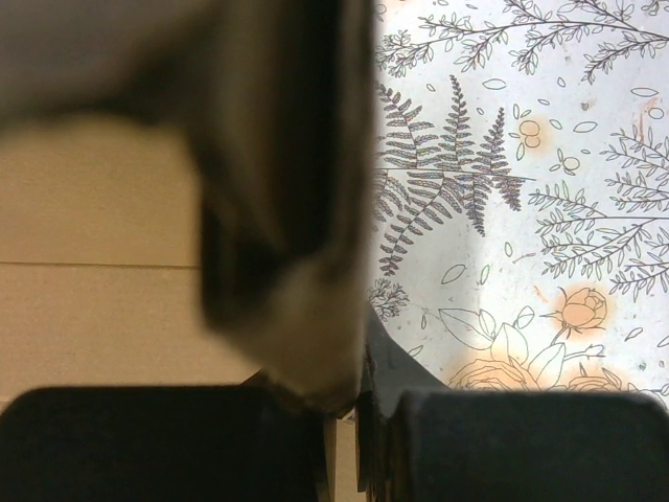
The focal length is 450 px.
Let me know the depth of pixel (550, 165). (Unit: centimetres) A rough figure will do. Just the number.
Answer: 20
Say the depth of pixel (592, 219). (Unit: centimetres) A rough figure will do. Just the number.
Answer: 19
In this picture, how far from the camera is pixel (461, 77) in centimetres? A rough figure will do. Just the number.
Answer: 21
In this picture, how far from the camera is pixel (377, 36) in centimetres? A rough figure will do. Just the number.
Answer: 22
